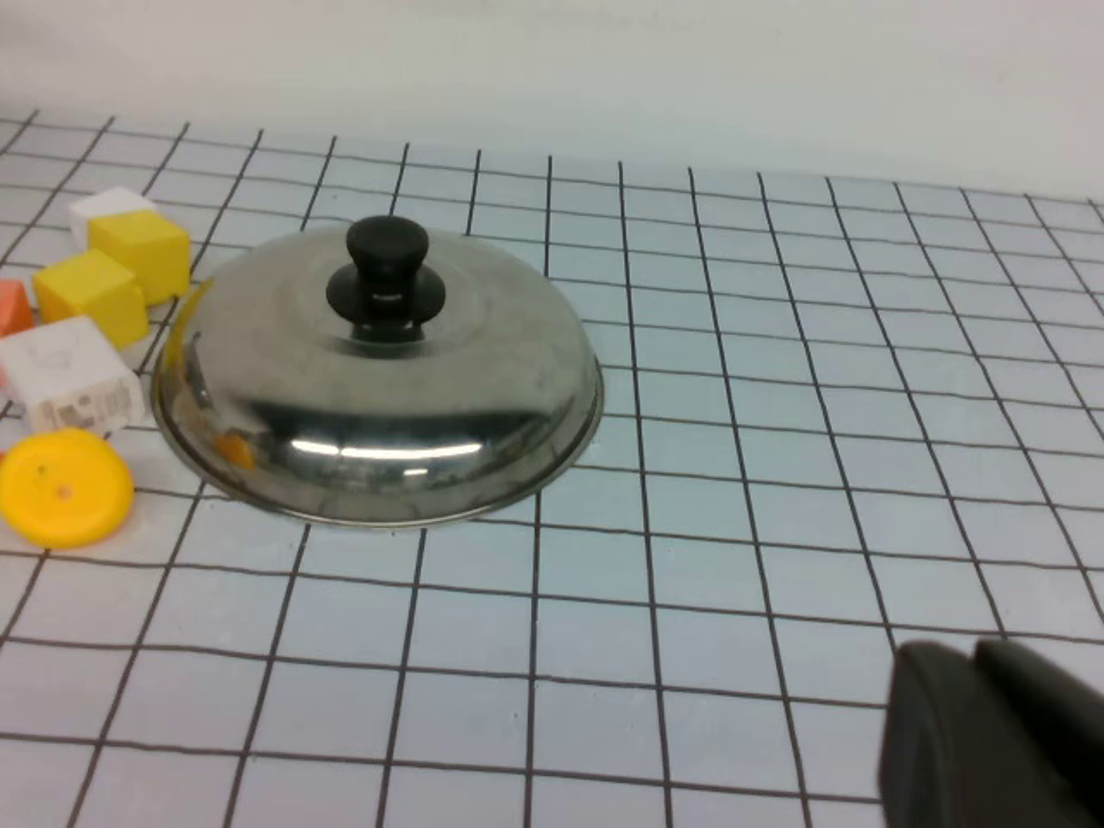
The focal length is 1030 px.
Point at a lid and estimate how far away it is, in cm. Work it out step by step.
Location: (411, 383)
Opposite edges: (158, 422), (584, 332)
Span in the image = sqrt((584 - 158)^2 + (422 - 332)^2) = 435 px
Physical span: about 21.1 cm
Distance from the camera = focal length * physical span / span in the image = 1030 * 21.1 / 435 = 50.0 cm
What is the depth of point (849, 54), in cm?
69.9
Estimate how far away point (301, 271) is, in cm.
51.3
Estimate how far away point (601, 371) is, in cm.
55.0
